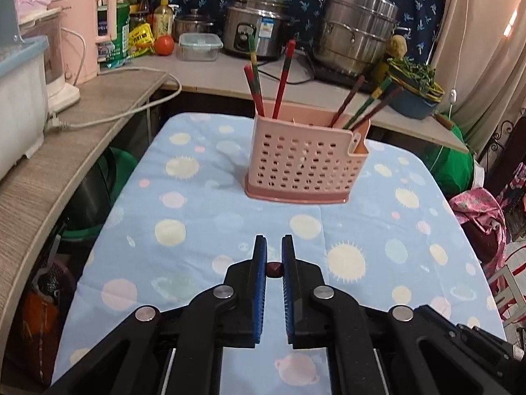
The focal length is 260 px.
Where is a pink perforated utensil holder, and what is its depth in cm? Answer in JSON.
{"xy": [304, 162], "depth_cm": 37.6}
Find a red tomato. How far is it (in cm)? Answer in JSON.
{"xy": [163, 45], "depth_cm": 75.8}
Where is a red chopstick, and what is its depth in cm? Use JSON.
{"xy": [255, 94], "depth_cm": 30.2}
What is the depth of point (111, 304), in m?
0.233
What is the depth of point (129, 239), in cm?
30.8
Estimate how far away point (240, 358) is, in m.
0.227
